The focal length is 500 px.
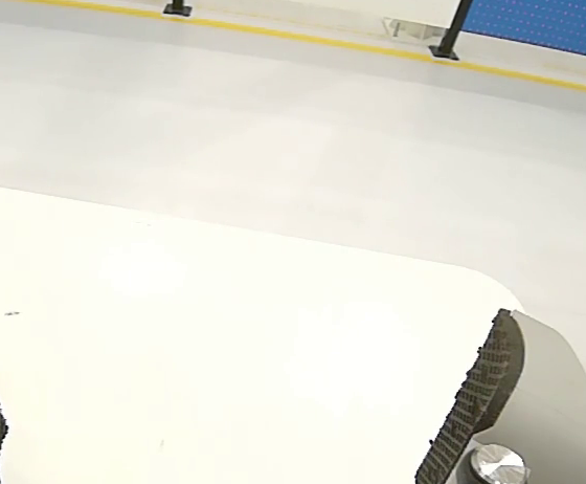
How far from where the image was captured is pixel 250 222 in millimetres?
1505

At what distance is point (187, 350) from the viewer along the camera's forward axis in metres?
0.37

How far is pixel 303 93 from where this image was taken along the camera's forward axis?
2194mm

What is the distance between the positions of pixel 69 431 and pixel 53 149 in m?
1.53

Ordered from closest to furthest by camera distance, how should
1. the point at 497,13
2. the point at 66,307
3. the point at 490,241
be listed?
the point at 66,307, the point at 490,241, the point at 497,13

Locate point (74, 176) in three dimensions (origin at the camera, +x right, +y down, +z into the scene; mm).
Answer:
(-691, -193, 1531)

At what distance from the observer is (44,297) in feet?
1.23

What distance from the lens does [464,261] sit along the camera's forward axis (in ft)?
5.12

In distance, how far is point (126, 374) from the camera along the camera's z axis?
1.114 feet

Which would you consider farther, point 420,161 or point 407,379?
point 420,161

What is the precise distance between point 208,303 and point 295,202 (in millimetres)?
1227

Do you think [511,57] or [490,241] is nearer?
[490,241]

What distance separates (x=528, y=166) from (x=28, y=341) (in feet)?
6.83

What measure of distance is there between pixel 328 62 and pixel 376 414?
232.6 centimetres

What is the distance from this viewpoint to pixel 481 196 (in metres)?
1.85

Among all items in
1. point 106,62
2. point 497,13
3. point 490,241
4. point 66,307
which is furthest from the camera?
point 497,13

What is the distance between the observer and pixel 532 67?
2864 millimetres

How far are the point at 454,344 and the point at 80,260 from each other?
0.32 m

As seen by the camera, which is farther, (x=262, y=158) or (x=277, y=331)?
(x=262, y=158)

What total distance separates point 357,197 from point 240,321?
1.34 meters

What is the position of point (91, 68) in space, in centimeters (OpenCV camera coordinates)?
(-84.1, -69.0, 206.9)

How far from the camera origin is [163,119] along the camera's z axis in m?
1.86

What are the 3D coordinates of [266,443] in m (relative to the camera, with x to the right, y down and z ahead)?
(-0.022, 0.136, 0.323)
